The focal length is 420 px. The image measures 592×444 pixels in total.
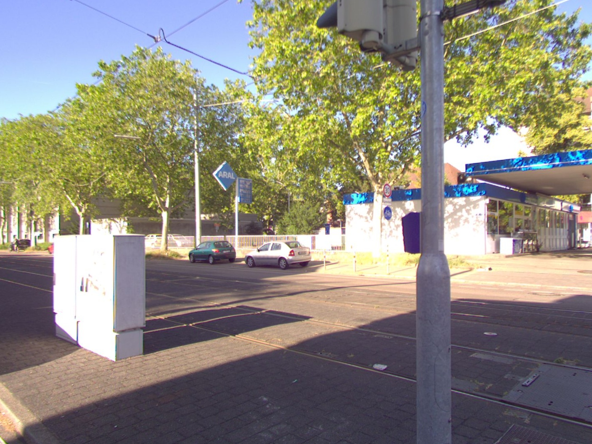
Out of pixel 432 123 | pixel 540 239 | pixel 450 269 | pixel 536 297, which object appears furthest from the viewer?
pixel 540 239

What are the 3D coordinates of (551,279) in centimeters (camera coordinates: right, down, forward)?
(876, 192, 1386)

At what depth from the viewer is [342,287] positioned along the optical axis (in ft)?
37.1

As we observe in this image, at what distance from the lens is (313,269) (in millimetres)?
20985

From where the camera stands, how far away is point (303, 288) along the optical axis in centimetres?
1134

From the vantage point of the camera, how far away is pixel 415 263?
63.4 feet

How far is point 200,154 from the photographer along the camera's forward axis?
118ft

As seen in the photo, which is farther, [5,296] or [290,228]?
[290,228]

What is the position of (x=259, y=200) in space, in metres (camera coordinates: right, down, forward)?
(-5.15, -2.97, 60.99)

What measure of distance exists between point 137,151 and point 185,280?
26.1 m

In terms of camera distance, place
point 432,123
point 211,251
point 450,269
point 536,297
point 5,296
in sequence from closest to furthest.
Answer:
point 432,123 → point 536,297 → point 5,296 → point 450,269 → point 211,251

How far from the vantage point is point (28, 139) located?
1608 inches

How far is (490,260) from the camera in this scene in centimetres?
2047

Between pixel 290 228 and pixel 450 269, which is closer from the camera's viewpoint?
pixel 450 269

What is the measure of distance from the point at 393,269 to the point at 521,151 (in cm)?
4131

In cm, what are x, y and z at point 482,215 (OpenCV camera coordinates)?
(1016, -32, 2223)

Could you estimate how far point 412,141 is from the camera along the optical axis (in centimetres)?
2012

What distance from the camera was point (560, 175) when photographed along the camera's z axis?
74.3 feet

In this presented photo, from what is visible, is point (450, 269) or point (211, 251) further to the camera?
point (211, 251)

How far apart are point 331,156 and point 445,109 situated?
21.2 meters

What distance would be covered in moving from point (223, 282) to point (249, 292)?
120 inches

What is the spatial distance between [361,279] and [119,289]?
11.6 metres

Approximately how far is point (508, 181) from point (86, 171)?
3213 centimetres
